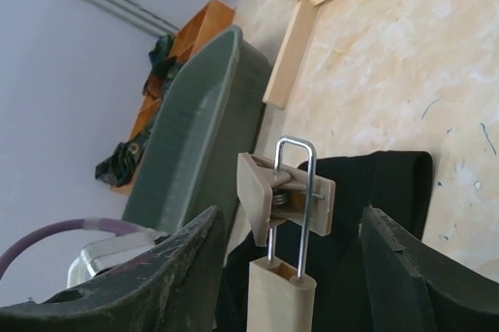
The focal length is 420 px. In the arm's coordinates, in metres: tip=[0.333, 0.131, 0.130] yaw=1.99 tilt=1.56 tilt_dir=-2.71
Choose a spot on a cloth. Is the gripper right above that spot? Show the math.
Cloth: pixel (384, 180)
Where the gripper would land: (297, 216)
Offset right in the image ≈ -0.043 m (measured parallel to the ground, though from here the point appears right of the landing spot)
Offset up in the image ≈ 0.093 m
Image right, in the arm's axes = (cos(yaw), sin(yaw)) = (cos(1.99), sin(1.99)) = (-0.407, 0.913)
Image up, in the arm's axes = (-sin(yaw), cos(yaw)) = (-0.913, -0.407)
Move = offset right × image right + offset up × image up = -0.043 × (-0.407, 0.913) + 0.093 × (-0.913, -0.407) = (-0.067, -0.077) m
Target = tip + move = (0.333, 0.131) + (-0.067, -0.077) = (0.266, 0.054) m
Length of the move = √((-0.067)² + (-0.077)²) = 0.102 m
Lined up (within 0.02 m)? 0.102 ≥ 0.02, so no
